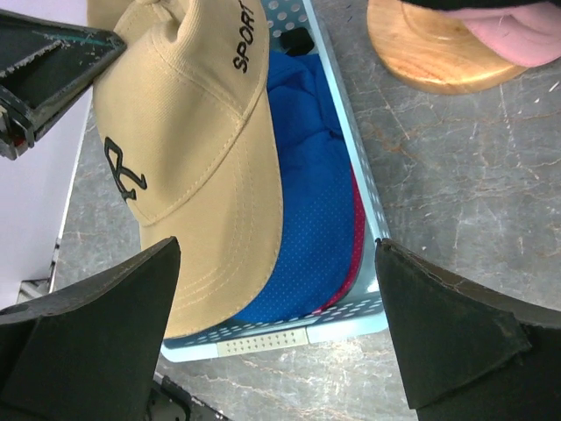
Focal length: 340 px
Query: Would shoving the tan cap at column 181, row 101 rightward bring it closer to the middle of the picture?
Result: Yes.
Query: Which side edge of the image, right or left, would the pink cap at column 522, row 34 reach if pushed sideways along the longest route out?
Result: Left.
Query: Sliding the camera sideways to centre the tan cap at column 181, row 101, which way should it move, right or left?
Result: Left.
Query: Rotate this image 180 degrees: would the pink cap at column 522, row 34 then appear lower than the tan brim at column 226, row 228?
Result: Yes.
Query: Tearing strips off a print of this image starting at its bottom, which of the tan brim or the tan cap at column 181, row 101 is torn away first?
Result: The tan brim.
Query: In the camera image, the pink cap at column 522, row 34 is present on which side of the tan brim: right or left?
Result: Right.
